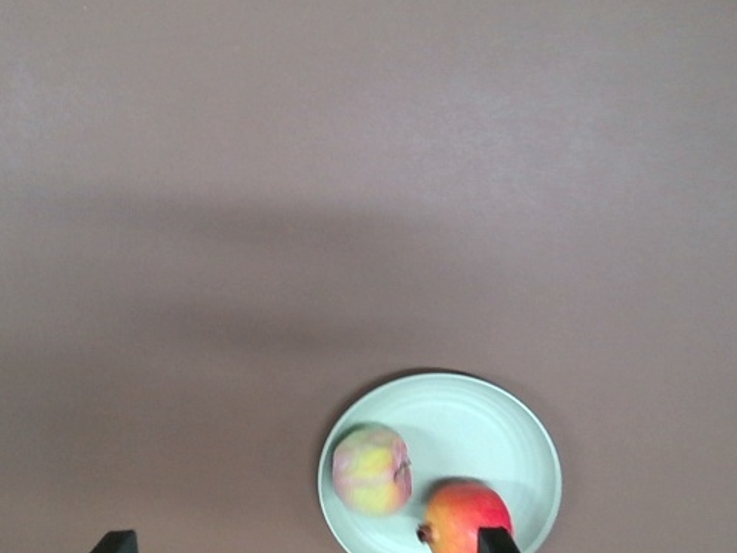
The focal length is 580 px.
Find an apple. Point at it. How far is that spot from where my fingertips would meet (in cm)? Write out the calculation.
Where the fingertips would meet: at (308, 538), depth ≈ 16.4 cm
Apple: at (370, 460), depth ≈ 49.3 cm
Ahead = object depth - fingertip depth = 49.3 - 16.4 = 32.9 cm
Right of the fingertips ≈ 3.1 cm
Down from the fingertips ≈ 5.2 cm
Total distance = √(ahead² + right² + down²) = √(32.9² + 3.1² + 5.2²) = 33.5 cm
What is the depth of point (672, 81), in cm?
46.1
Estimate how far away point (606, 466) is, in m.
0.545
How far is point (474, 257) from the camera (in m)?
0.509
